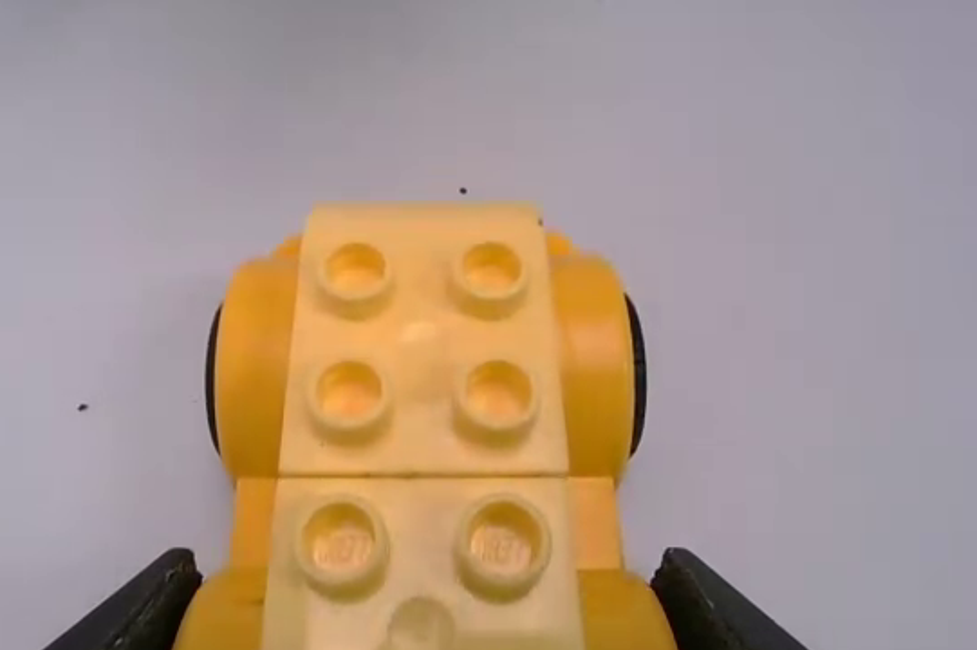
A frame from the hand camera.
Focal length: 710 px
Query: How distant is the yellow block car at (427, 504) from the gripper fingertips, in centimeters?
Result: The fingertips are 2.7 centimeters from the yellow block car at (427, 504).
